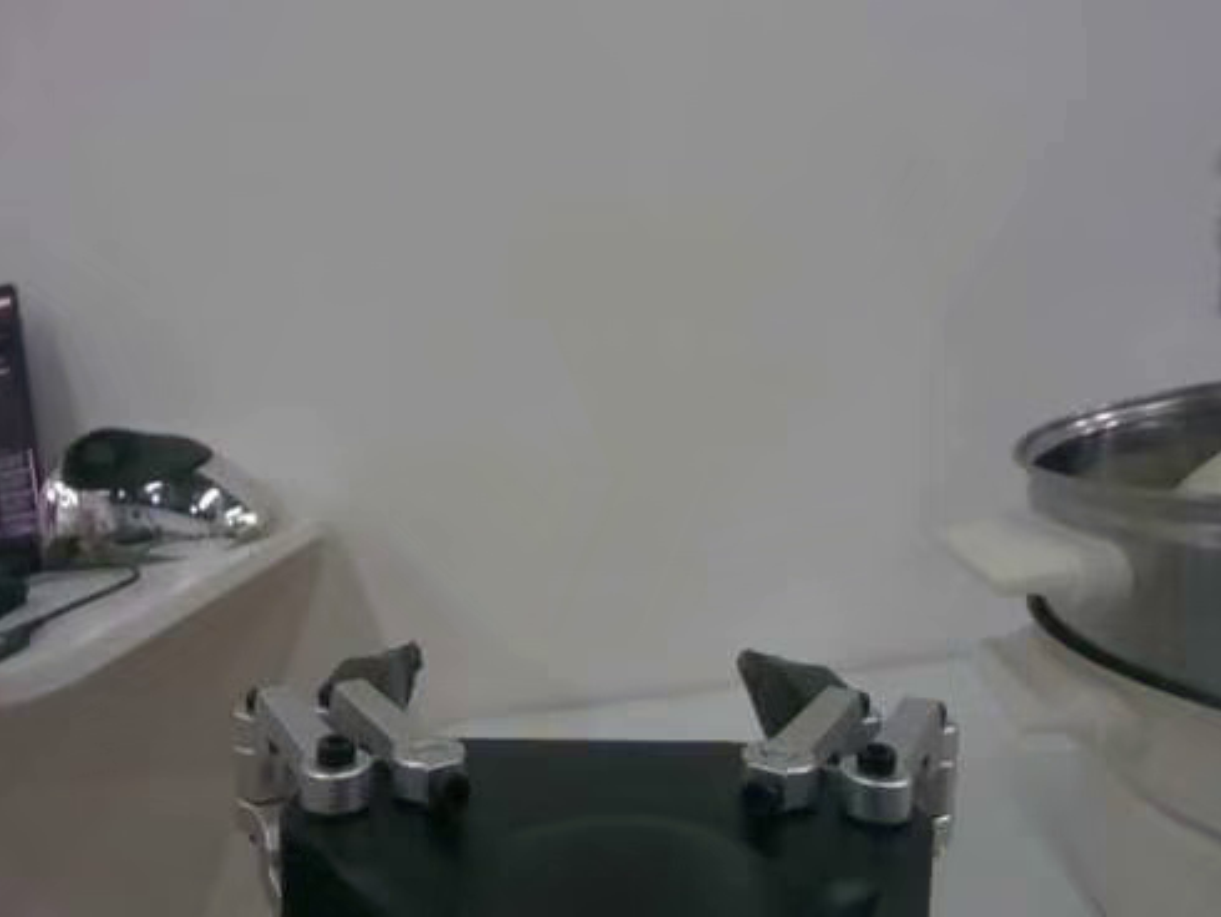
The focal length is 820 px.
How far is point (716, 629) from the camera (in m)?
0.711
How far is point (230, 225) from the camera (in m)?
0.731
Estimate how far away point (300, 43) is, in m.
0.698
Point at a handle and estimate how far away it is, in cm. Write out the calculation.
Pixel: (1032, 559)
Opposite edges: (941, 537), (1133, 583)
Size in pixels = √((1133 − 941)² + (583 − 537)²) = 197 px
Real size ≈ 8.1 cm
Distance from the camera = focal length × real size ÷ size in pixels = 820 × 8.1 ÷ 197 = 33.7 cm
